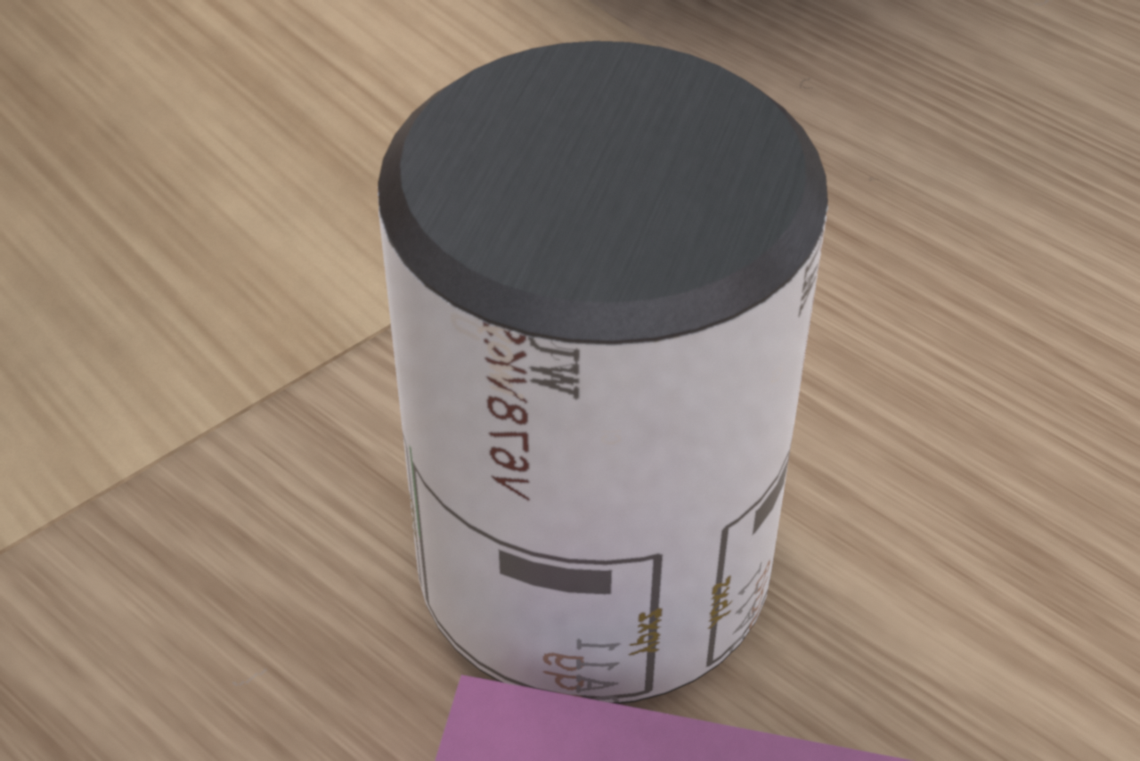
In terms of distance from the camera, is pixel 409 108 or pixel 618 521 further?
pixel 409 108

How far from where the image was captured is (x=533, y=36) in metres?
0.47

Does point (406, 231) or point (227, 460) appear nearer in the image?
point (406, 231)

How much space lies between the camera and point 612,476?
269 mm

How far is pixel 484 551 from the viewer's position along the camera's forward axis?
294mm

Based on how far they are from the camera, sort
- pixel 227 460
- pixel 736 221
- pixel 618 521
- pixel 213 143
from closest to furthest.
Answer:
1. pixel 736 221
2. pixel 618 521
3. pixel 227 460
4. pixel 213 143

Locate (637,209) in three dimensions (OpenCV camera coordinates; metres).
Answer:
(0.011, -0.027, 0.259)

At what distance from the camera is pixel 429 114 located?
27.6cm

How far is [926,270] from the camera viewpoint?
0.41 metres

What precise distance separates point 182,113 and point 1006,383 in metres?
0.23

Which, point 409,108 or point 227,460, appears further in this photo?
point 409,108

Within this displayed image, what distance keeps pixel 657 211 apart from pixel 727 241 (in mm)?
13

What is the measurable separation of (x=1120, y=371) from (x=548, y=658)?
0.537 feet

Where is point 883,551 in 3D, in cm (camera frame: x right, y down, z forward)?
(6.7, 3.6, 35.1)

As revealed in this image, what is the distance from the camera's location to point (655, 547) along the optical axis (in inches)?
11.22

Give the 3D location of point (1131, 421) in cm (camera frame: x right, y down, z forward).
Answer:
(12.9, 0.9, 37.6)

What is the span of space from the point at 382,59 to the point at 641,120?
20.9 centimetres

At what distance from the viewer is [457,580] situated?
0.31 meters

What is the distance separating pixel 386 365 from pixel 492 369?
13.5 centimetres

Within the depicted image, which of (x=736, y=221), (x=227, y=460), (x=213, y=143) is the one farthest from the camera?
(x=213, y=143)

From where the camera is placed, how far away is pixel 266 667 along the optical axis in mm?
331

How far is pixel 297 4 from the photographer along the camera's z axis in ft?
1.59
